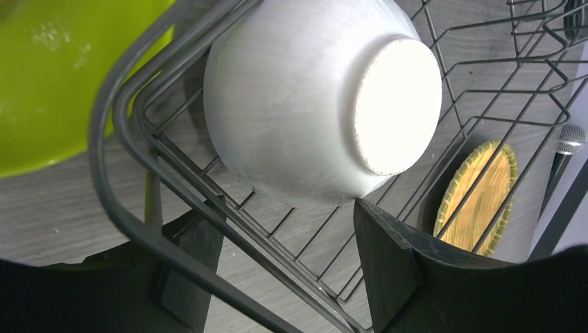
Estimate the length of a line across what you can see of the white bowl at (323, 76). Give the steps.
Real span ≈ 9.9 cm
Edge pixels: (204, 103), (440, 103)
Apparent span = 440 - 204 = 236 px
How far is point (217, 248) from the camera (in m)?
0.135
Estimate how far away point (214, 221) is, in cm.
12.5
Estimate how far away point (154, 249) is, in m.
0.074
